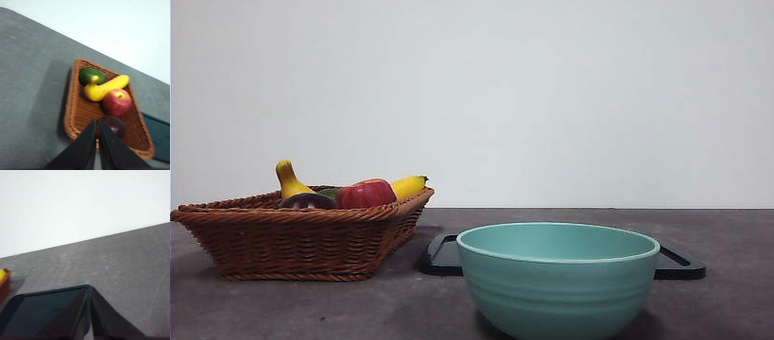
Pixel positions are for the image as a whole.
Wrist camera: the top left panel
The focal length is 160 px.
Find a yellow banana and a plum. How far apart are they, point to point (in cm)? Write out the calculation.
Yellow banana: at (104, 89), depth ~ 43.1 cm
Plum: at (115, 125), depth ~ 32.1 cm
Offset in the image plane ~ 7.2 cm
Depth offset = 43.1 - 32.1 = 11.0 cm
Straight-line distance = sqrt(offset in the image plane**2 + depth offset**2) = sqrt(7.2**2 + 11.0**2) = 13.1 cm
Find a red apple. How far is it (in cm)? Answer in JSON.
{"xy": [116, 102], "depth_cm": 38.5}
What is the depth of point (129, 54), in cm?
79.1
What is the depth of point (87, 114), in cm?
39.0
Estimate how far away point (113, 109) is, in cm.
39.0
